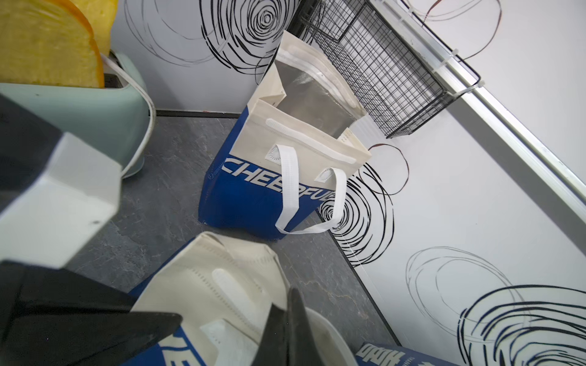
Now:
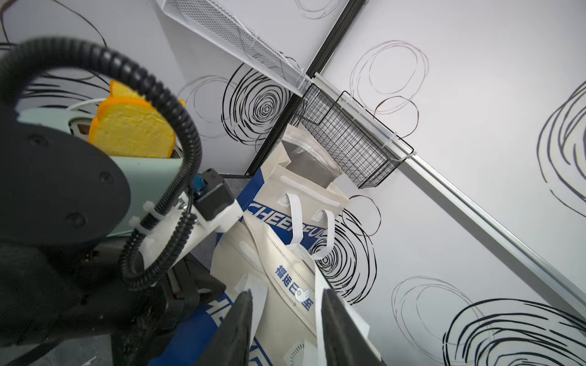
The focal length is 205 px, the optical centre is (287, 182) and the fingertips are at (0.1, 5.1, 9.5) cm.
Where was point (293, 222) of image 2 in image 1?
[285, 186]
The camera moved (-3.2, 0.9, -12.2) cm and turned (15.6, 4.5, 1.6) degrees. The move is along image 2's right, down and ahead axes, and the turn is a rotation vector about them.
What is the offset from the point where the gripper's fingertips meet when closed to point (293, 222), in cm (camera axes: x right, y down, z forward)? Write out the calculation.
In image 1: (285, 186)
Lens distortion: small
Without the rotation = (285, 186) rotated by (-15.6, -4.5, -1.6) degrees = (269, 244)
Shift in x = 269 - 293 = -24 px
Pixels from centre = 269 - 287 = -18 px
Depth = (focal length · move right - pixels from centre · move ahead) / shift = (205 · (-3.2) - (-18) · (-12.2)) / (-24) = (-656 - 219.6) / (-24) = -875.6 / (-24) = 36.5 cm
Right of the camera ≈ 1.1 cm
Down from the camera ≈ 6.7 cm
Offset = (right, down, depth) - fingertips = (1.1, 6.7, 36.5) - (0.1, 5.1, 9.5) = (1.0, 1.6, 27.0) cm
Is that point where the fingertips would close? no
